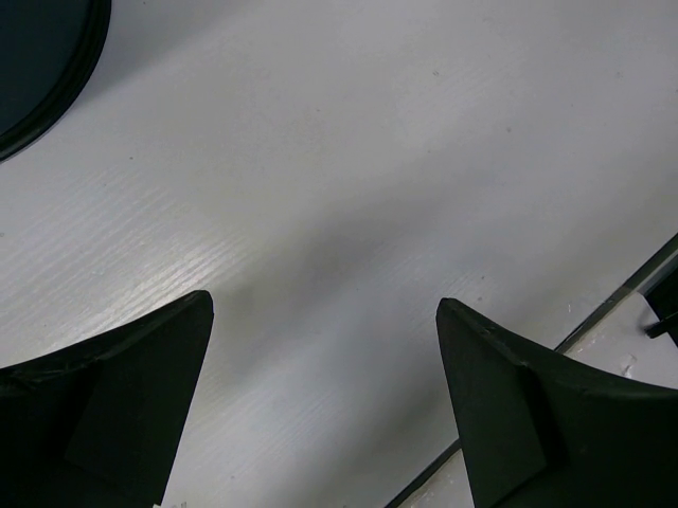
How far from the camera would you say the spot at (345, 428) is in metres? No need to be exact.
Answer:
0.25m
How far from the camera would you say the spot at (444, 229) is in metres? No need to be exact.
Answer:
0.27m
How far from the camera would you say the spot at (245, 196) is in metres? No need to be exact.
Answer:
0.25m
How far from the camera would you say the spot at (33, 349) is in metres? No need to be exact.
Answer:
0.22m
